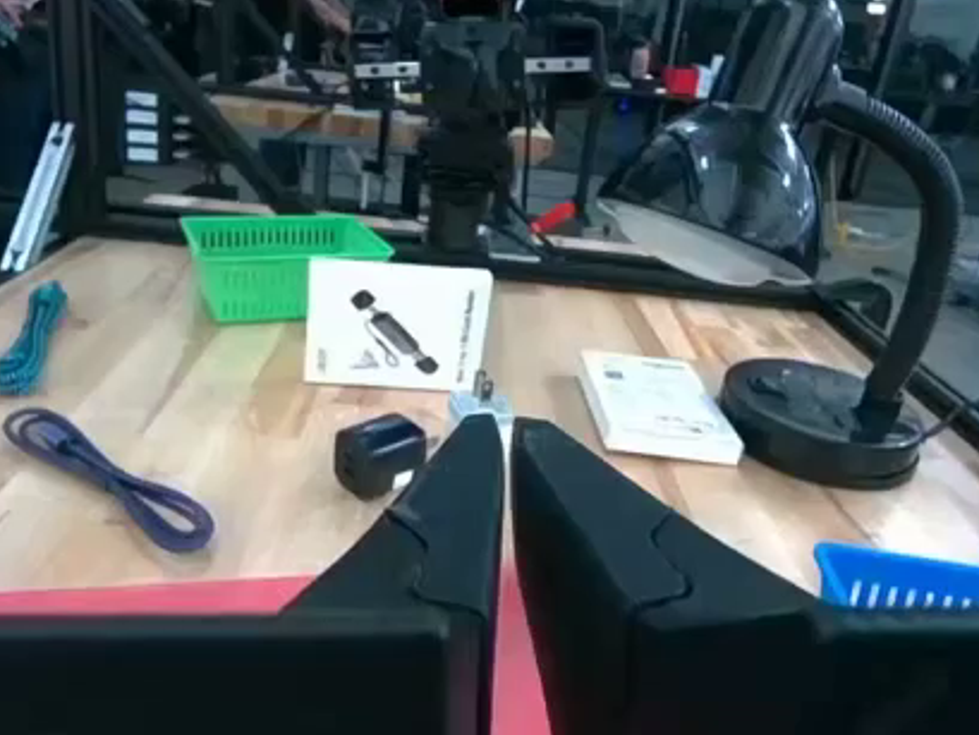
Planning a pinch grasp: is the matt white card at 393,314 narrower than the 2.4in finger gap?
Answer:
no
